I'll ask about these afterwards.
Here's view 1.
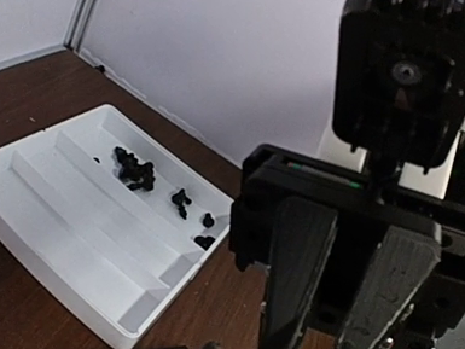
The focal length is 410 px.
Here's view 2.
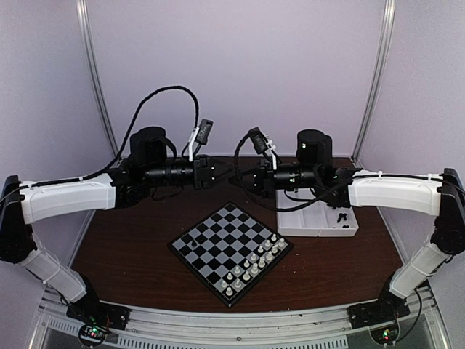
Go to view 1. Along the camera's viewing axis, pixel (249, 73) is 0.700 metres out.
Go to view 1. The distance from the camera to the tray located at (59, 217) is 0.461 metres.
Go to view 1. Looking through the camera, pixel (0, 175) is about 0.453 metres away.
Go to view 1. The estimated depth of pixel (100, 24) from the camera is 0.775 metres.
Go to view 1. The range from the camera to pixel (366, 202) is 0.133 metres.
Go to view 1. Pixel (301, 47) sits 0.648 metres from the camera.
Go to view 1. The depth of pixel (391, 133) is 0.106 metres.
